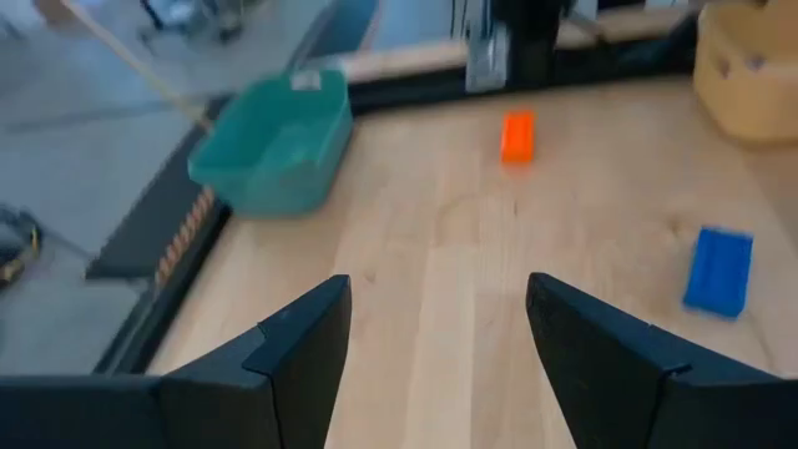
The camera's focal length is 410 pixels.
jaw tip to the orange two-by-four block at [519, 120] distance: 379 mm
left or right from the jaws to the blue block at [721, 260]: right
forward reach from the gripper tips to the blue block at [721, 260]: 162 mm
